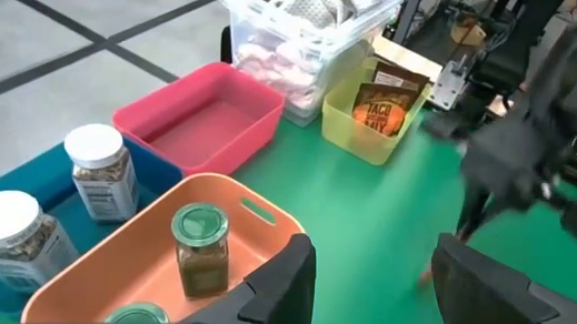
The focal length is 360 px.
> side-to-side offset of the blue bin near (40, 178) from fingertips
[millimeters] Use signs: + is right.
-318
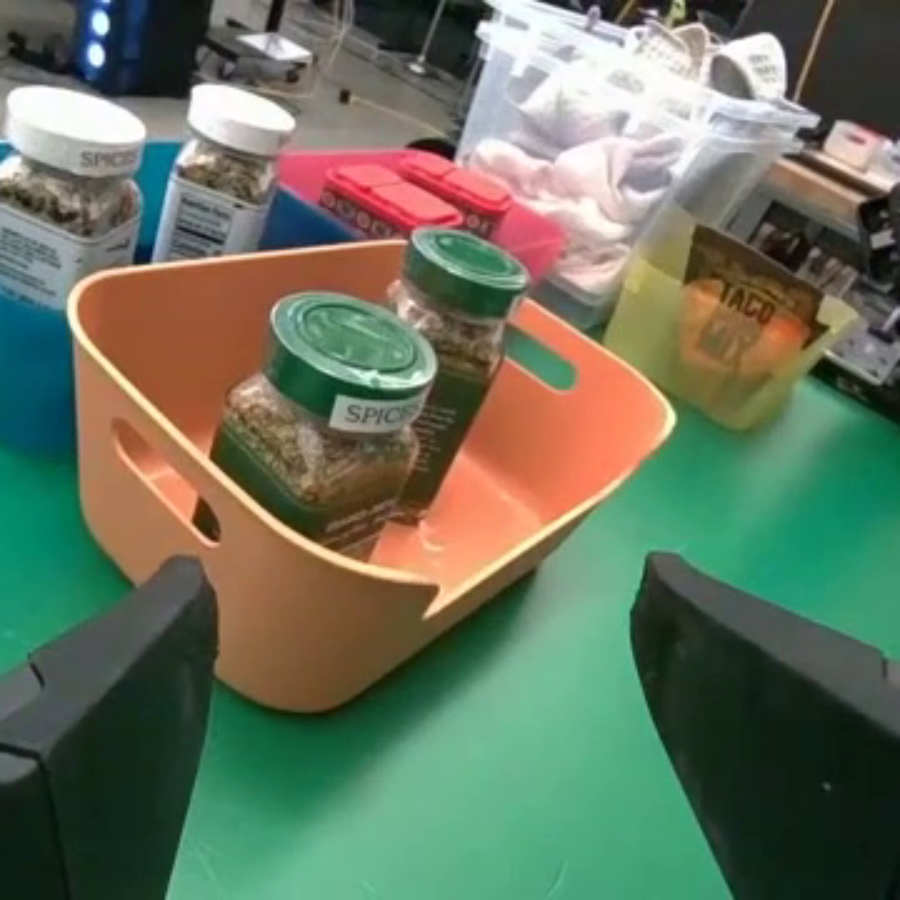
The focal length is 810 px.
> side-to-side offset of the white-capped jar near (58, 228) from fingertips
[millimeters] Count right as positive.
-109
